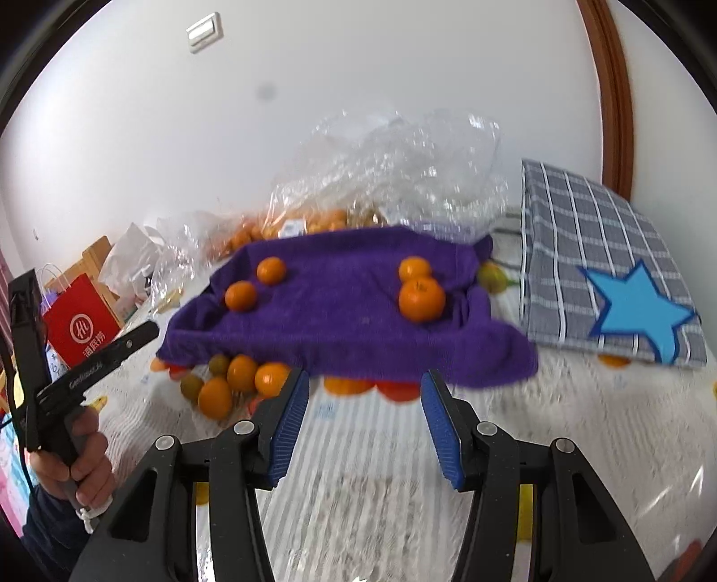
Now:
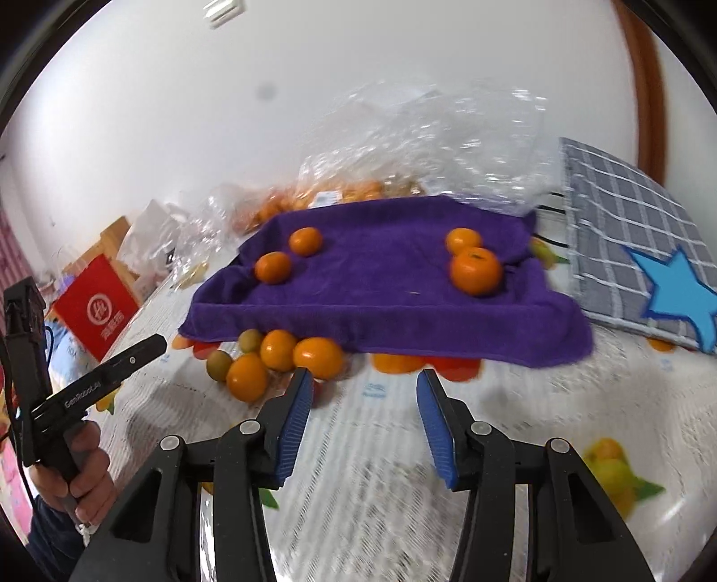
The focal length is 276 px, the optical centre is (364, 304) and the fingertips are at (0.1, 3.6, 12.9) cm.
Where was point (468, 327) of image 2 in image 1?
[407, 354]
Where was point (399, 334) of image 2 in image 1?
[349, 360]
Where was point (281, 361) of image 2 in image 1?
[244, 384]
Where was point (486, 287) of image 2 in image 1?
[428, 315]
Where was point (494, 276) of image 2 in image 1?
[436, 306]
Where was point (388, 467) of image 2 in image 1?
[334, 479]
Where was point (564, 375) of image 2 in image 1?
[504, 396]
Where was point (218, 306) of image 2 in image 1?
[191, 333]
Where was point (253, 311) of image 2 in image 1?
[221, 339]
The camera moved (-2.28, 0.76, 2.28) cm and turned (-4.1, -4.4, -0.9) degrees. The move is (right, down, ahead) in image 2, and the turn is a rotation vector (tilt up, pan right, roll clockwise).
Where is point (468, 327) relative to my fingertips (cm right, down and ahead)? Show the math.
In image 1: (407, 354)
Lens distortion: too large to triangulate
Depth: about 17.4 cm
Right of the camera: about 6.9 cm
Down from the camera: about 1.6 cm
From the fingertips = (right, down, depth) - fingertips = (6.9, 1.6, 17.4) - (0.1, 3.6, 12.9) = (6.8, -2.0, 4.5) cm
Between the fingers? no
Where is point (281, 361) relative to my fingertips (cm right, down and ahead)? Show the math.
In image 1: (244, 384)
Lens distortion: too large to triangulate
Depth: about 20.0 cm
Right of the camera: about -6.3 cm
Down from the camera: about 4.4 cm
From the fingertips = (right, down, depth) - fingertips = (-6.3, 4.4, 20.0) - (0.1, 3.6, 12.9) = (-6.4, 0.8, 7.1) cm
Between the fingers? no
